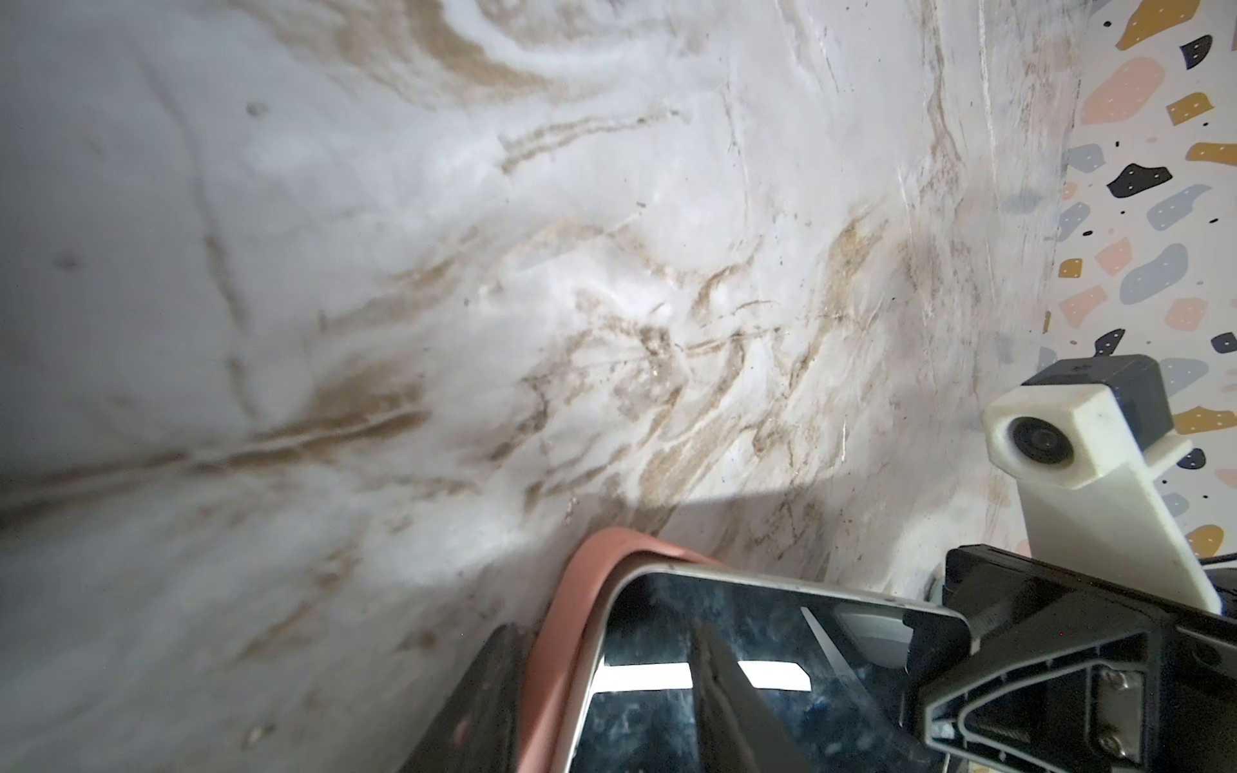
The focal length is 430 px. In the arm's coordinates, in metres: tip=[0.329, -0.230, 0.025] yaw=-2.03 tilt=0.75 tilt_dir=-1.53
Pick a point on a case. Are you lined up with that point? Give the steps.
Case: at (570, 603)
Where the gripper would land if lowered straight down: (604, 656)
Gap right in the picture ≈ -0.004 m
Gap up in the picture ≈ 0.009 m
Picture right, in the arm's axes = (cos(yaw), sin(yaw)) = (cos(-2.03), sin(-2.03)) = (-0.443, -0.896)
Picture up, in the arm's axes = (-sin(yaw), cos(yaw)) = (0.896, -0.443)
Move = gap right × picture right + gap up × picture up = -0.004 × (-0.443, -0.896) + 0.009 × (0.896, -0.443) = (0.010, 0.000) m
New position = tip + move = (0.329, -0.230) + (0.010, 0.000) = (0.339, -0.230) m
Length of the move = √(0.010² + 0.000²) = 0.010 m
Lined up (within 0.02 m)? 0.010 < 0.02, so yes
